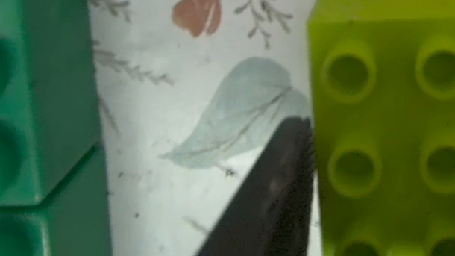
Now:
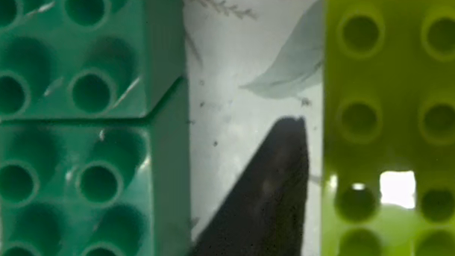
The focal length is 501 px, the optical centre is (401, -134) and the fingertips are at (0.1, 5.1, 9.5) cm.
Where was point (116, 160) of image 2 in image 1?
[3, 254]
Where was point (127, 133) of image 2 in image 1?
[19, 221]
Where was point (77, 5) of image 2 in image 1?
out of view
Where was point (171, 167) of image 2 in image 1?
[80, 250]
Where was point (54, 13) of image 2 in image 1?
out of view
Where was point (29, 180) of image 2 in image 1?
out of view
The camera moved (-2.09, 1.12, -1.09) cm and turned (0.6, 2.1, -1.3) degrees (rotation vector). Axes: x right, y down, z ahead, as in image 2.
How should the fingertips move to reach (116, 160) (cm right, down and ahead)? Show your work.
In image 1: (3, 254)
Lens distortion: small
Without the rotation = (3, 254) rotated by (-0.6, -2.1, 1.3) degrees = (-41, 265)
Parallax in x = -41 − 116 = -157 px
Pixels from centre = -41 − 401 = -442 px
Depth = (focal length × move right − pixels from centre × move ahead) / parallax = (501 × (-2.09) − (-442) × (-1.09)) / (-157) = (-1047.09 − 481.78) / (-157) = -1528.87 / (-157) = 9.7 cm
Right of the camera ≈ -5.6 cm
Down from the camera ≈ 5.3 cm
From the fingertips = (right, down, depth) − fingertips = (-5.6, 5.3, 9.7) − (0.1, 5.1, 9.5) = (-5.7, 0.2, 0.2) cm
If I closed now, would that point be between the fingertips? no
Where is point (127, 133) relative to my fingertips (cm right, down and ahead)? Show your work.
In image 1: (19, 221)
Lens distortion: small
Without the rotation = (19, 221) rotated by (-0.6, -2.1, 1.3) degrees = (-22, 230)
Parallax in x = -22 − 127 = -149 px
Pixels from centre = -22 − 401 = -423 px
Depth = (focal length × move right − pixels from centre × move ahead) / parallax = (501 × (-2.09) − (-423) × (-1.09)) / (-149) = (-1047.09 − 461.07) / (-149) = -1508.16 / (-149) = 10.1 cm
Right of the camera ≈ -5.5 cm
Down from the camera ≈ 5.0 cm
From the fingertips = (right, down, depth) − fingertips = (-5.5, 5.0, 10.1) − (0.1, 5.1, 9.5) = (-5.6, -0.1, 0.6) cm
If I closed now, would that point be between the fingertips? no
